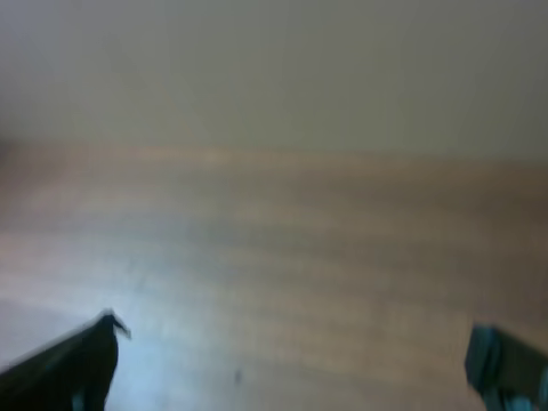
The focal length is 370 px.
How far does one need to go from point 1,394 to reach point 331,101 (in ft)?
1.96

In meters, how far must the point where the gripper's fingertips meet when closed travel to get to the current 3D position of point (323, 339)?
0.37

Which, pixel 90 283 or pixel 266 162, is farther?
pixel 266 162

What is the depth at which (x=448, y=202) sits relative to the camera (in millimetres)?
546

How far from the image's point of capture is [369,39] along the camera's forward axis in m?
0.52

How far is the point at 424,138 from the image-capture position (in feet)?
1.99

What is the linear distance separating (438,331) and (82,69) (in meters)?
0.74

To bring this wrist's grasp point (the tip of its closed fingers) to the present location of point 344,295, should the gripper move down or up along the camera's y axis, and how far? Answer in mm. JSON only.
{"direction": "down", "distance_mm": 81}

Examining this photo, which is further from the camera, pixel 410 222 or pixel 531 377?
pixel 410 222

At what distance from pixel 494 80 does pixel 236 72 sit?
0.40 m

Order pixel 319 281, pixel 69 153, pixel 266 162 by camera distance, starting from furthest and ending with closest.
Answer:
pixel 69 153
pixel 266 162
pixel 319 281

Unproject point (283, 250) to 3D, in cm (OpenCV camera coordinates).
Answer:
(1.5, 6.6, 54.1)

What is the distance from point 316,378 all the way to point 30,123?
2.784ft

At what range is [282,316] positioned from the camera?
0.47 metres

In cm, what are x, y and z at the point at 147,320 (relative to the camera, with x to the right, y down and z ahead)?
(-16.6, 15.2, 50.1)

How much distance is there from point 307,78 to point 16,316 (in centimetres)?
55.5

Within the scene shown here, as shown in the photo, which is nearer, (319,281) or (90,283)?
(319,281)

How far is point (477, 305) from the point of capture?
42.8 centimetres

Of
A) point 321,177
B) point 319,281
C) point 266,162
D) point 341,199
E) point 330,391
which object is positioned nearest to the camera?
point 330,391

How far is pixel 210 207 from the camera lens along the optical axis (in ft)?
2.09

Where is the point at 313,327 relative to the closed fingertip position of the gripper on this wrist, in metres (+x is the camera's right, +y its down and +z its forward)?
(0.043, 0.114, 0.355)

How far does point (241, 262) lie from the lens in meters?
0.54

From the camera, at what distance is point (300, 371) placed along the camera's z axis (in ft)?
1.36

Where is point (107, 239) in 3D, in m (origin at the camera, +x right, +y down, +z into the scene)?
(-0.271, 0.055, 0.624)

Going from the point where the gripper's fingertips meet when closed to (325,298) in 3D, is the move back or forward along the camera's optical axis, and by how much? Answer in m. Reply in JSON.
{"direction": "forward", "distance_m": 0.379}

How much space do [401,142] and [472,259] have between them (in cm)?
23.8

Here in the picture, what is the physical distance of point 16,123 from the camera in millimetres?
887
